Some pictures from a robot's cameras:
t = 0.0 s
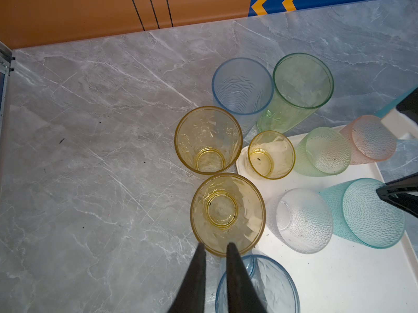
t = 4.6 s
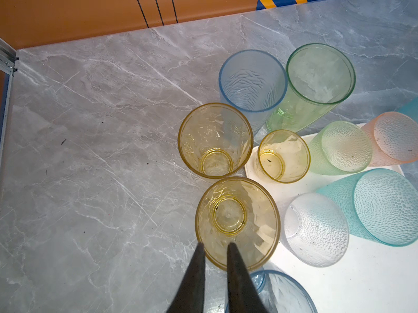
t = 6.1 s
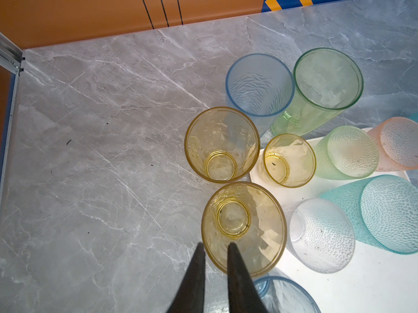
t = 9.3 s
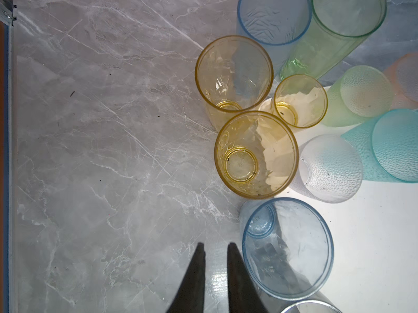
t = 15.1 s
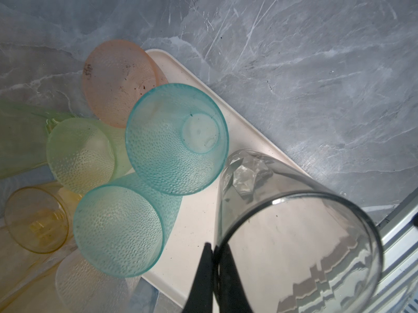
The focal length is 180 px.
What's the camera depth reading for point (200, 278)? About 2.8 inches.
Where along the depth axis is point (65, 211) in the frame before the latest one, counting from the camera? About 12.6 inches.
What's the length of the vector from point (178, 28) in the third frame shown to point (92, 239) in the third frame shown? About 17.5 inches.
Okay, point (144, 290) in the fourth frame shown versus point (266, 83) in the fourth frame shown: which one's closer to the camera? Point (266, 83) in the fourth frame shown.
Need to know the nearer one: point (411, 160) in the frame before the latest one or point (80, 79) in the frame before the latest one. Point (411, 160) in the frame before the latest one.
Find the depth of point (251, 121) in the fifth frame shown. About 9.4 inches.
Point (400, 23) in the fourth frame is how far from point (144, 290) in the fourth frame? About 26.0 inches.
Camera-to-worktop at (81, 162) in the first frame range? About 14.0 inches.
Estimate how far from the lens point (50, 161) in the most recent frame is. About 7.3 inches.
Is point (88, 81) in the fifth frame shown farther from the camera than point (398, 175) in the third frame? No.
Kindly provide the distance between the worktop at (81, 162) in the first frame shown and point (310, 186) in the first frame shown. About 17.6 inches.
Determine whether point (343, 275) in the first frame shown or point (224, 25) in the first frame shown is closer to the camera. Point (343, 275) in the first frame shown.
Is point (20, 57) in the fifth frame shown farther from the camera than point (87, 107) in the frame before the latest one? No.
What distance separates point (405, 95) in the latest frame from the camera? About 8.3 inches.
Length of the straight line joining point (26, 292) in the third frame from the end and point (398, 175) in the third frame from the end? About 25.8 inches.
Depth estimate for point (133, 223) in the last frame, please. About 5.9 inches.
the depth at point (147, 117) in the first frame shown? About 14.8 inches.
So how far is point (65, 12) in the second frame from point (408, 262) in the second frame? About 30.8 inches.
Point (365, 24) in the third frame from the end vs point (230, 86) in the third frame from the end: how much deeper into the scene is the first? About 6.8 inches.
